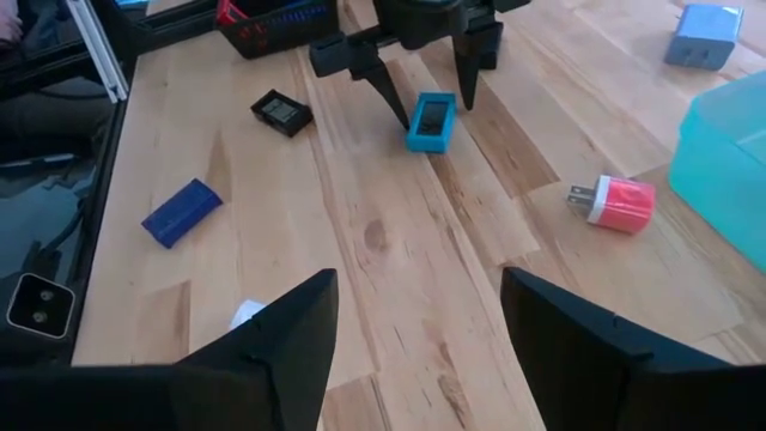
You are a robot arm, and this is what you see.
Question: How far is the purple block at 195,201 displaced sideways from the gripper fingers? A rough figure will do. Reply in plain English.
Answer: My estimate is 0.19m to the left.

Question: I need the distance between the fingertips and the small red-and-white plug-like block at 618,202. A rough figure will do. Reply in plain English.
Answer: 0.20m.

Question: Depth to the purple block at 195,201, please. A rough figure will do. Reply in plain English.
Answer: The camera is 0.35m from the purple block at 195,201.

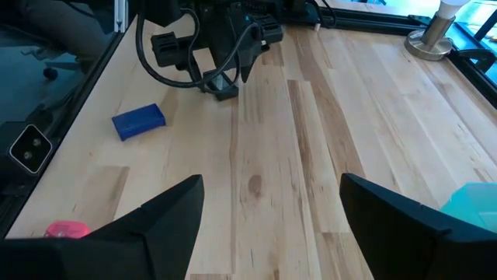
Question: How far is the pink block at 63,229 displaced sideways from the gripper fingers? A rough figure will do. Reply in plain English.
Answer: My estimate is 0.18m to the left.

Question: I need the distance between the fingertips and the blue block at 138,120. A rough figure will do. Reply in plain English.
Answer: 0.29m.

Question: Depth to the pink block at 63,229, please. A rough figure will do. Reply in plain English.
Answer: The camera is 0.22m from the pink block at 63,229.

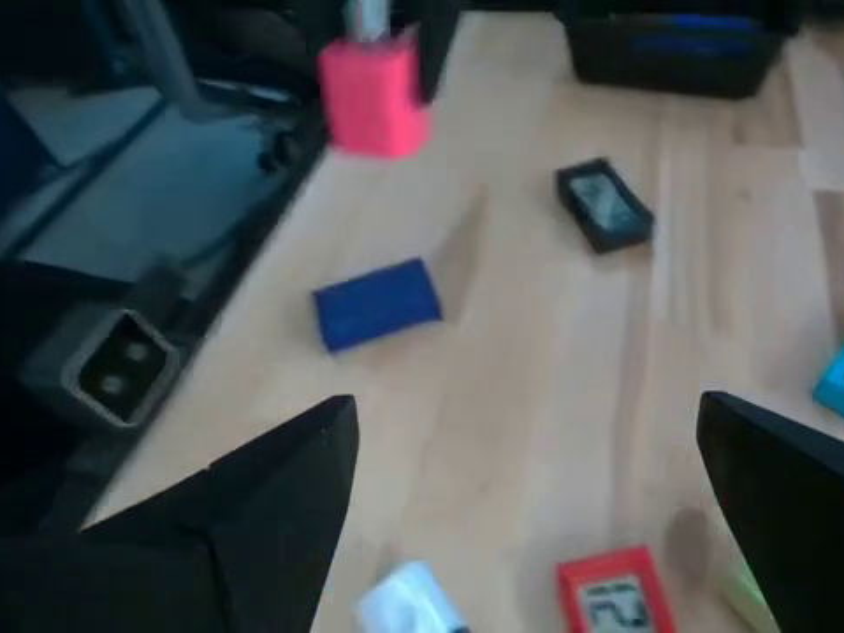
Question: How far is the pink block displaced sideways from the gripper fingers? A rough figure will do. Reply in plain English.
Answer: My estimate is 0.05m to the left.

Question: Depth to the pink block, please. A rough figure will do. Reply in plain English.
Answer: The camera is 0.21m from the pink block.

